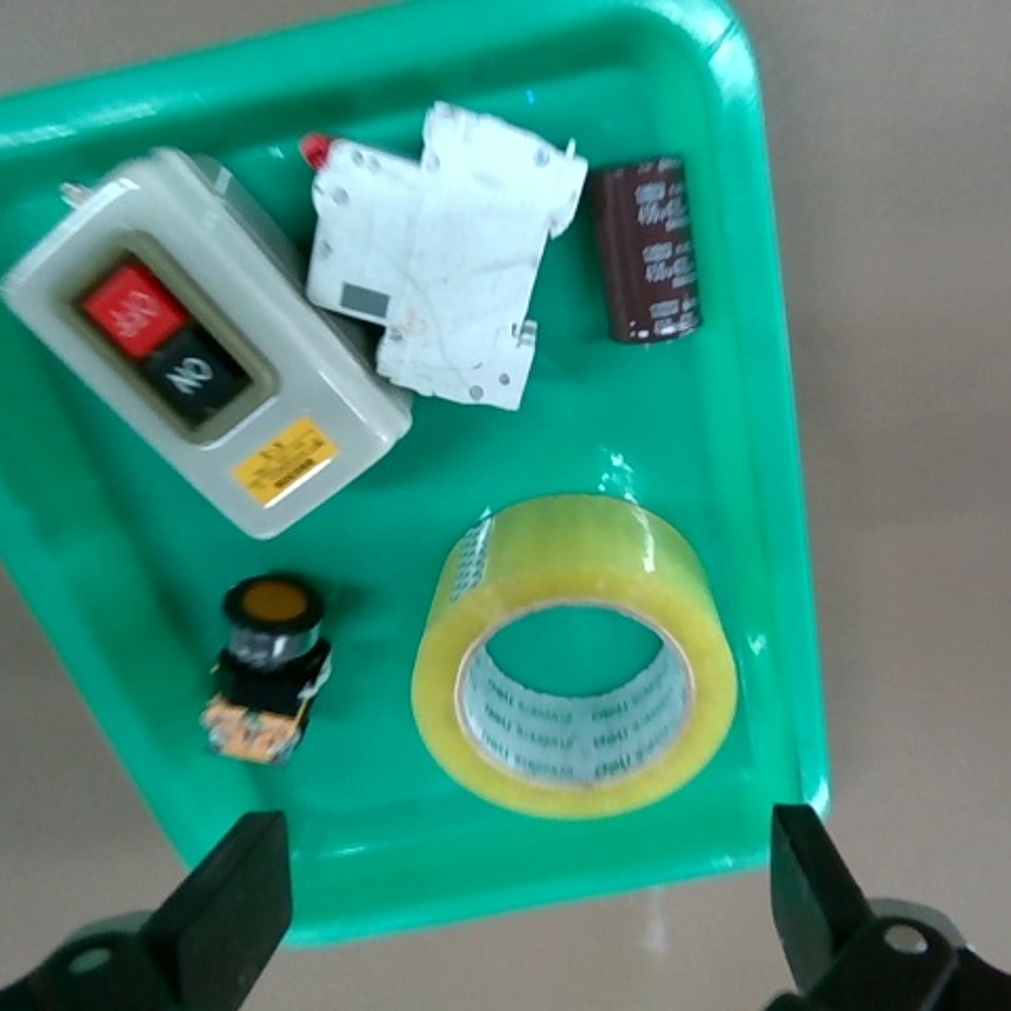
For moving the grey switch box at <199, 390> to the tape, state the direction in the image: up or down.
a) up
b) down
b)

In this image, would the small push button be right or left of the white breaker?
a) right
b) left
b)

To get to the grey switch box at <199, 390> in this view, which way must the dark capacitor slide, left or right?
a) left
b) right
a)

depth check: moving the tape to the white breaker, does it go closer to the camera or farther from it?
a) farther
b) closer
b)

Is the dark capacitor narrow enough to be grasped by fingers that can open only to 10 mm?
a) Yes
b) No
b)

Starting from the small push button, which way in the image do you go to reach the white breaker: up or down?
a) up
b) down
a)

